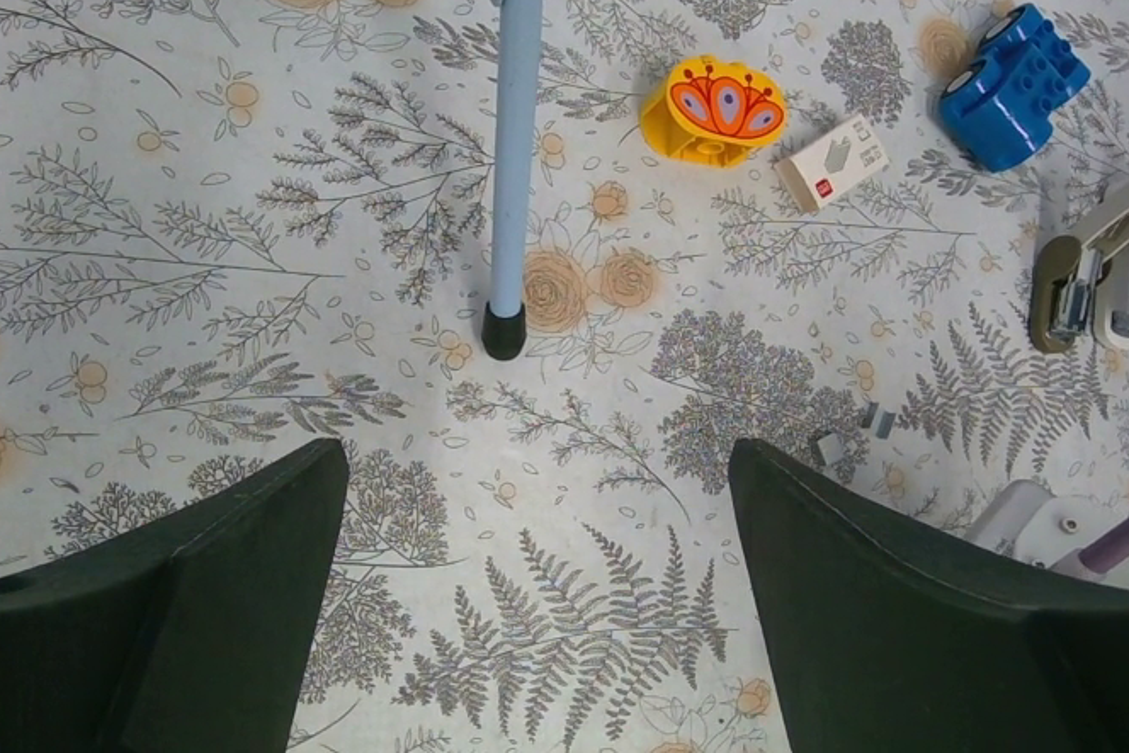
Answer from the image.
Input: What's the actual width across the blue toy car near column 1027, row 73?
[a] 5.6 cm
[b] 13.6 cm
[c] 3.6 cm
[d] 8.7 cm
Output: [a] 5.6 cm
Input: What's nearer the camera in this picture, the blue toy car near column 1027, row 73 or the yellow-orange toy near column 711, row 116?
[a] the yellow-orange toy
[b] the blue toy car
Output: [a] the yellow-orange toy
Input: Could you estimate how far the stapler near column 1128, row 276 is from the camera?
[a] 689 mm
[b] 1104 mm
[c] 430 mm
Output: [c] 430 mm
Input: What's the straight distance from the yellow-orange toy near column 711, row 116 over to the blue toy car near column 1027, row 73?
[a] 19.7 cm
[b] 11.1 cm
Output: [a] 19.7 cm
